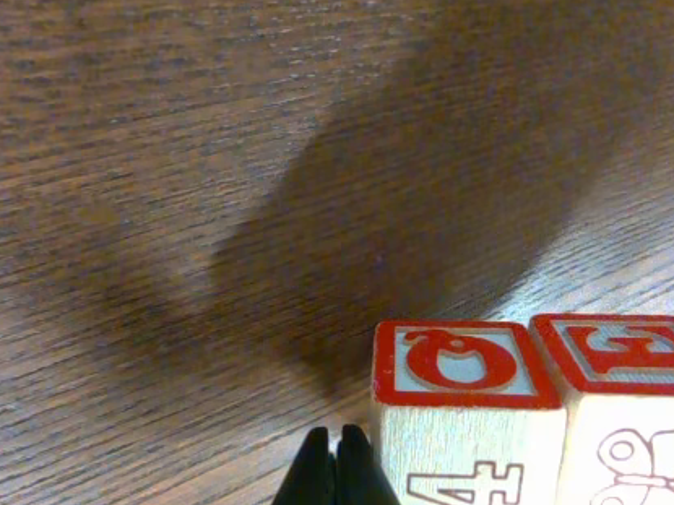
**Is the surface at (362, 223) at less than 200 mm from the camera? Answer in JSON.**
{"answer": true}

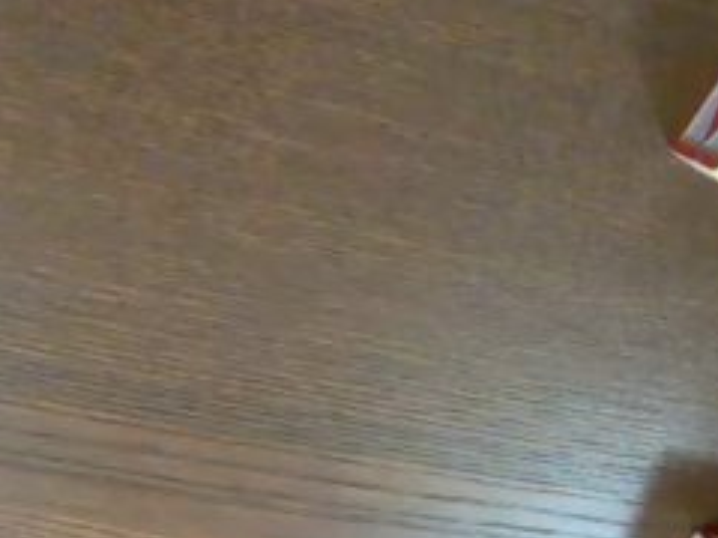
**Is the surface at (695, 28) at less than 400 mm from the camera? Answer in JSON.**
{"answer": true}

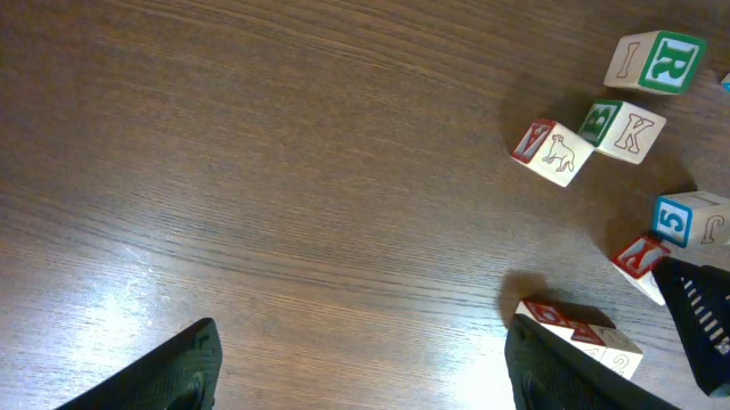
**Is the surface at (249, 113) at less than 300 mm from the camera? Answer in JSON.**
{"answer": true}

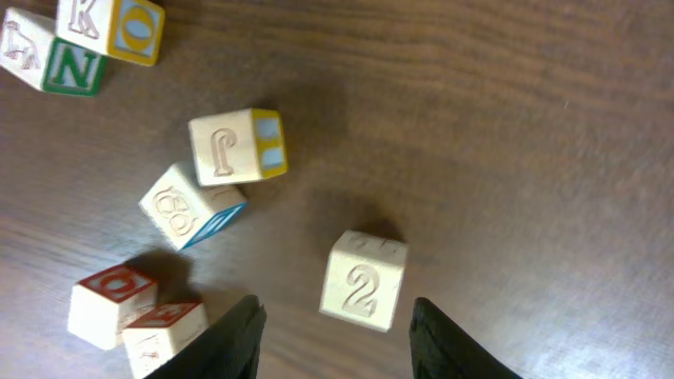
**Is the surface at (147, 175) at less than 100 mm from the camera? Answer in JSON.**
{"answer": false}

